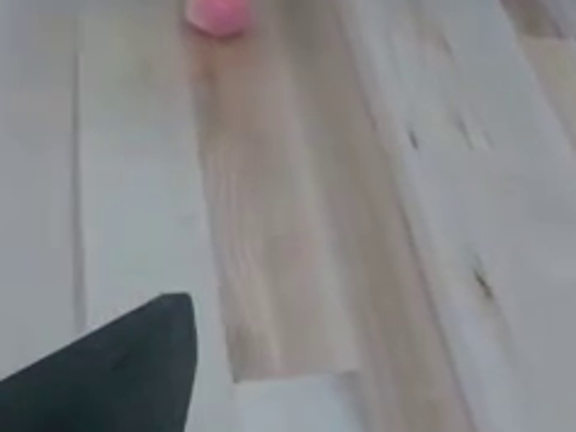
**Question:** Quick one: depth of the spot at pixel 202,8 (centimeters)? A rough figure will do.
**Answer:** 35 centimeters.

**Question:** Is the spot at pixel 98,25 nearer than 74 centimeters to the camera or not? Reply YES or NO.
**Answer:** YES.

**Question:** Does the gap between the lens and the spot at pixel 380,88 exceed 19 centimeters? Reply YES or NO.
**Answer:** YES.

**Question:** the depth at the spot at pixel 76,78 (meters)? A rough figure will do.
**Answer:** 0.33 meters.

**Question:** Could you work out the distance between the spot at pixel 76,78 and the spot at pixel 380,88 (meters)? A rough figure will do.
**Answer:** 0.13 meters.

